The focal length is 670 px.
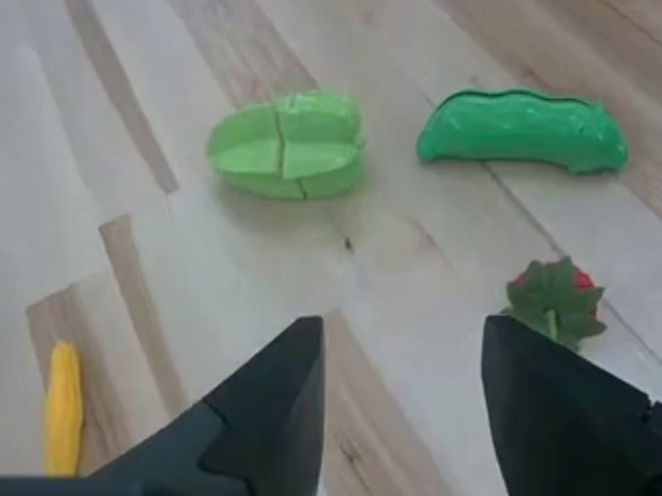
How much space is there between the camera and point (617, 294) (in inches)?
10.66

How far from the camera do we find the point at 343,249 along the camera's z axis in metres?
0.30

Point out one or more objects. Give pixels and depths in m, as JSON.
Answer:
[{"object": "loose star fruit", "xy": [285, 144], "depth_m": 0.293}]

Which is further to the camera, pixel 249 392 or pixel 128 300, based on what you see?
pixel 128 300

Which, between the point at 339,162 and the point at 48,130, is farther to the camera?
the point at 48,130

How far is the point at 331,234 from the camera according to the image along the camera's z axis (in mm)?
307

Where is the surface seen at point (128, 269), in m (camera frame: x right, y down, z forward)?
(-0.094, 0.010, 0.313)

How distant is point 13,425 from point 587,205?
0.26 meters

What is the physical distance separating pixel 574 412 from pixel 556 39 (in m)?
0.33

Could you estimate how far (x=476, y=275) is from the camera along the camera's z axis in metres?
0.28

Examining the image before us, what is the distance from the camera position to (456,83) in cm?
34.8

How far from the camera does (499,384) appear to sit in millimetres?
97

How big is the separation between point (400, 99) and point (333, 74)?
0.141 feet

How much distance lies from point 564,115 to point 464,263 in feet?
0.26

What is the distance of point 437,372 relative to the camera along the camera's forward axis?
264 mm

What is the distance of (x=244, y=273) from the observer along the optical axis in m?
0.30

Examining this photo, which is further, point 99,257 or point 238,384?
point 99,257

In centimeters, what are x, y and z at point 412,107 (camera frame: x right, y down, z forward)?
(4.3, -7.2, 34.2)
